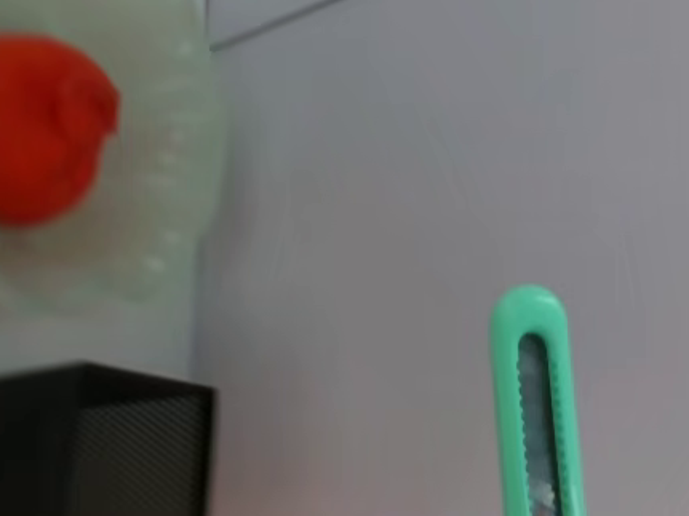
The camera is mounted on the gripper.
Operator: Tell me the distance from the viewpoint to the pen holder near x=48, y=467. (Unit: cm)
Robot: Roughly 32.5 cm.
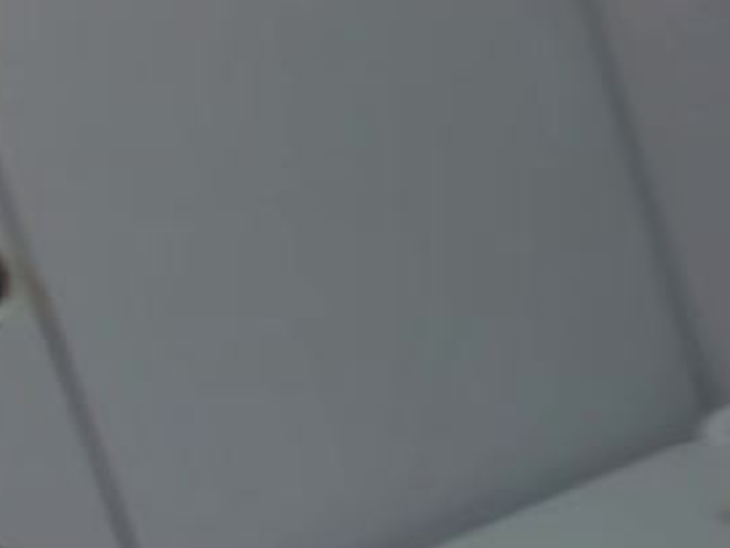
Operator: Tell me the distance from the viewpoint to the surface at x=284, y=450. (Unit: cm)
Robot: Roughly 89.4 cm.
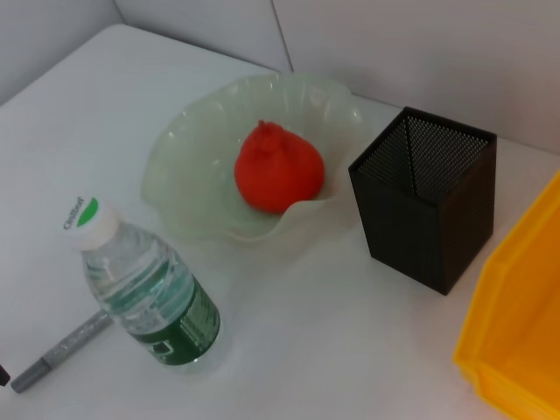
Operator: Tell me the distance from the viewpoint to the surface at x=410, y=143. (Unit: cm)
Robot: Roughly 40.4 cm.
